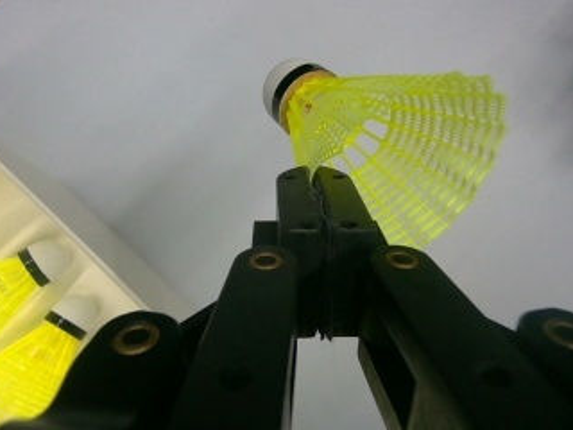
Q: How much is the distance from the surface at <394, 364> to the surface at <226, 321>?
A: 1.3 inches
Q: How much is the distance from the surface at <17, 217> to the surface at <269, 260>?
A: 10.1 inches
Q: How much is the distance from the surface at <206, 60> to the surface at <382, 300>?
A: 11.1 inches
Q: From where this photo was taken, how far away is the surface at <269, 260>?
A: 3.2 inches
Q: At what distance from the camera does the surface at <382, 300> appear?
A: 2.9 inches
Q: Need the farther of the surface at <532, 124> and the surface at <17, 217> from the camera.
A: the surface at <532, 124>
